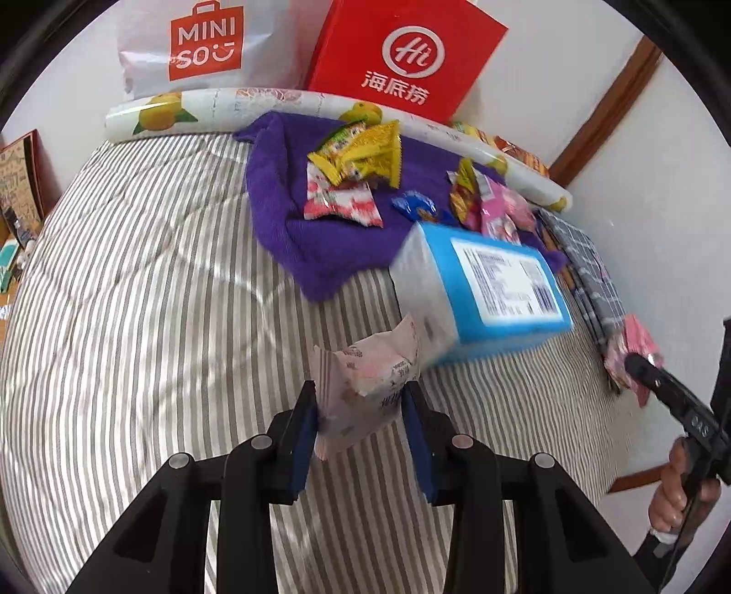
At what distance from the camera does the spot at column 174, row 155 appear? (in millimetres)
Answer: Approximately 220 mm
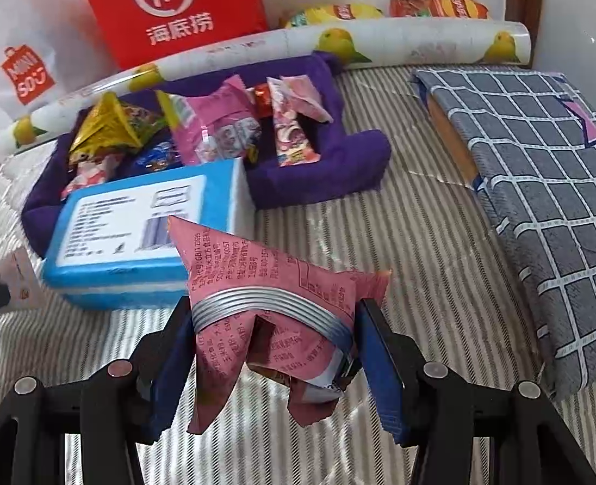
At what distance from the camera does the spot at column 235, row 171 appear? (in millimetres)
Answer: Approximately 219 mm
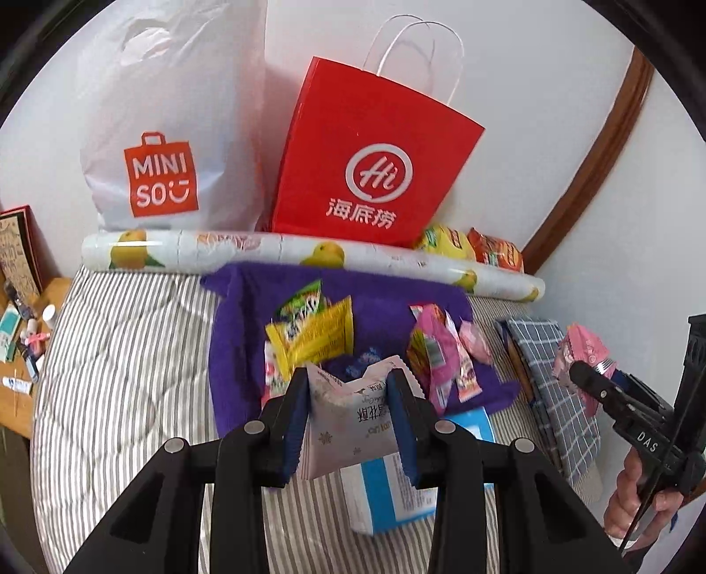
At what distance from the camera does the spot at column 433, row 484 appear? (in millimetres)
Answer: Approximately 61 mm
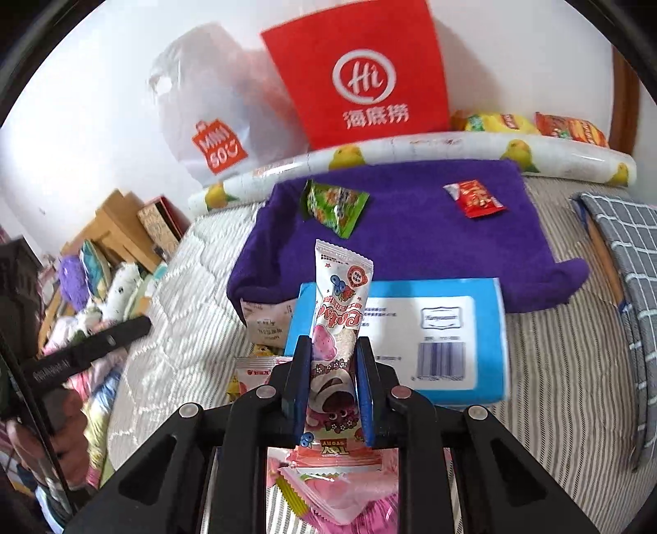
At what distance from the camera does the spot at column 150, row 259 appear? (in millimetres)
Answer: Approximately 760 mm
